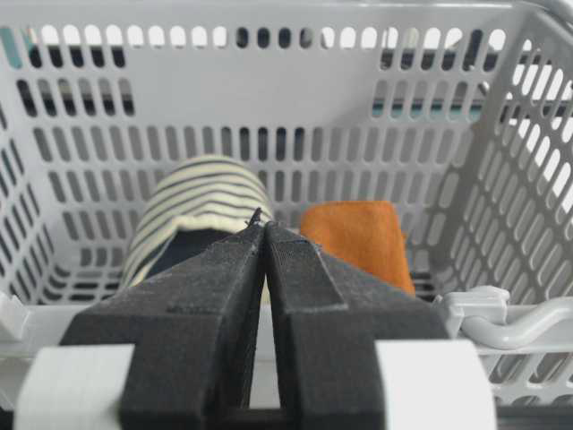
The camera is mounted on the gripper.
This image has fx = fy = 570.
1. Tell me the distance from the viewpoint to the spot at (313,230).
43.2 cm
